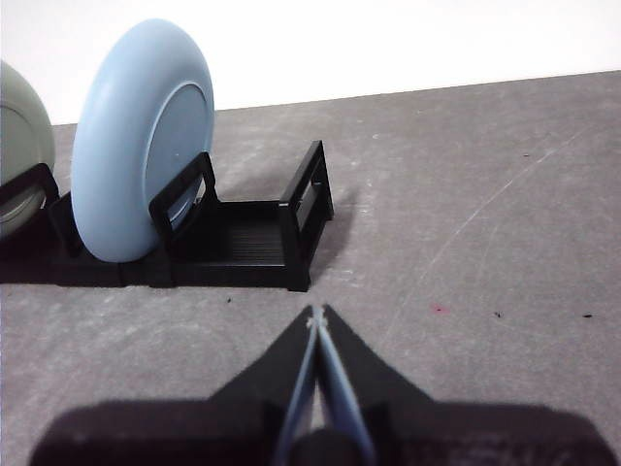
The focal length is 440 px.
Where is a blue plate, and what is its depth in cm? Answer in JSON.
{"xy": [146, 125], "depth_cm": 29.6}
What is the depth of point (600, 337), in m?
0.262
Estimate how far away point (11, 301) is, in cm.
39.2
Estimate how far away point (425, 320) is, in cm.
29.6
